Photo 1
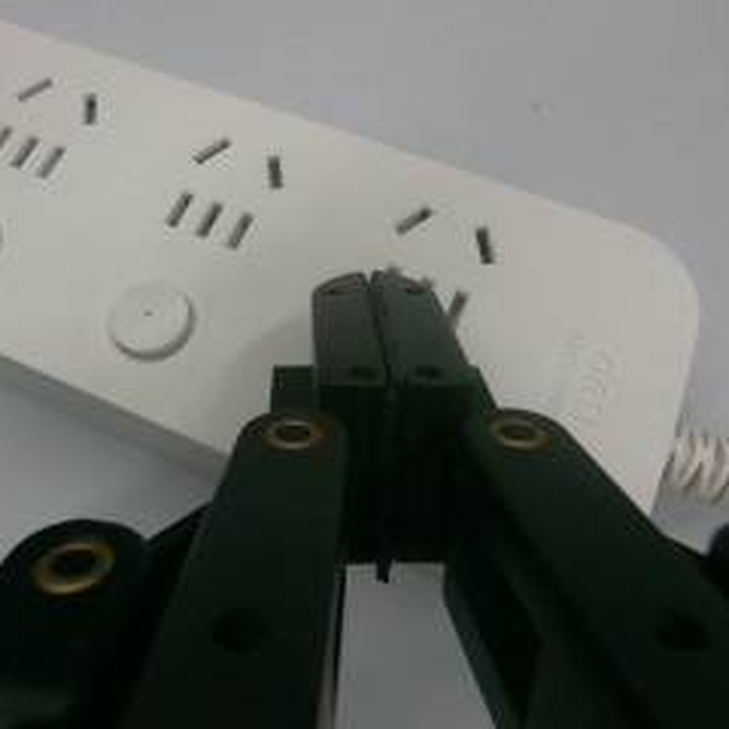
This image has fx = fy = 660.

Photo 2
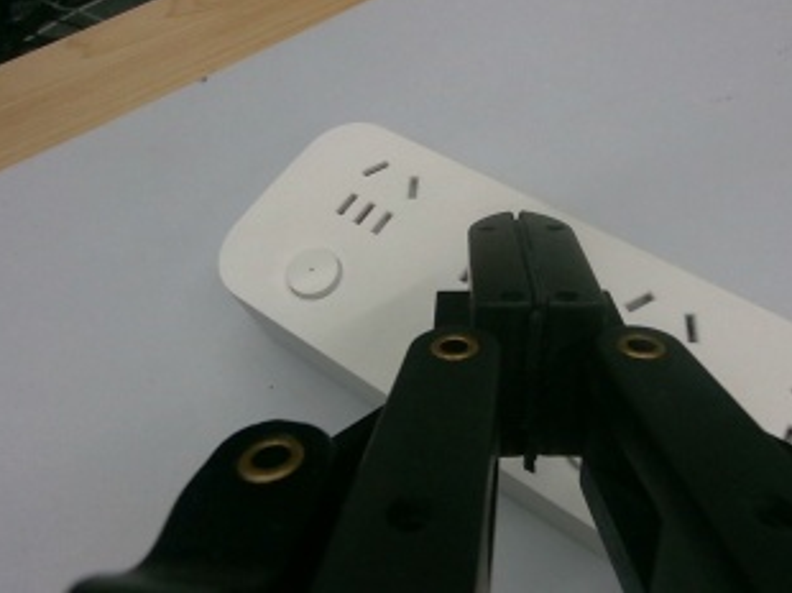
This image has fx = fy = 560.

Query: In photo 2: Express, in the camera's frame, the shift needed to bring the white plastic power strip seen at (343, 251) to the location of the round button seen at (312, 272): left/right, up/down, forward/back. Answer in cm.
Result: left by 0.7 cm, down by 0.6 cm and back by 0.4 cm
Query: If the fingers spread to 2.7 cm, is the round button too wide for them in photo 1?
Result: no
